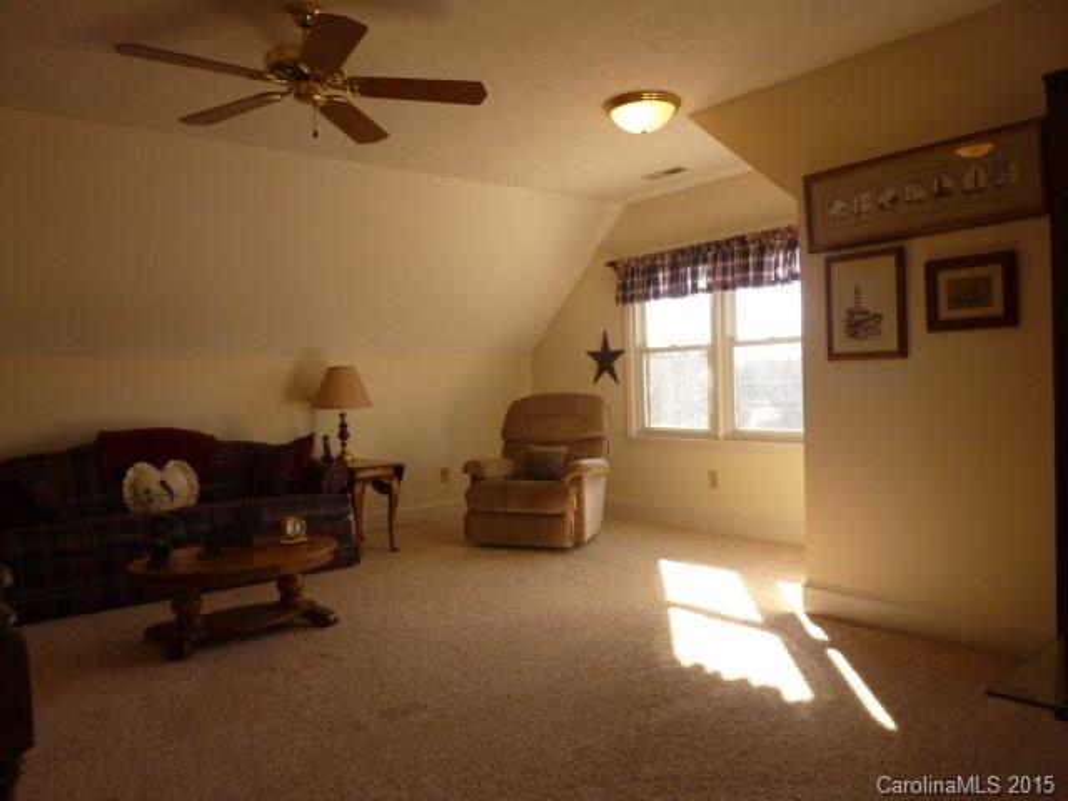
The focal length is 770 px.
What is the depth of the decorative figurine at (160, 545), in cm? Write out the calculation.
Opposite edges: (157, 515), (162, 568)
Real span: about 23.5 cm
Apparent span = sqrt((162 - 157)^2 + (568 - 515)^2) = 53 px
Distance from the camera = focal length * real span / apparent span = 770 * 23.5 / 53 = 341.4 cm
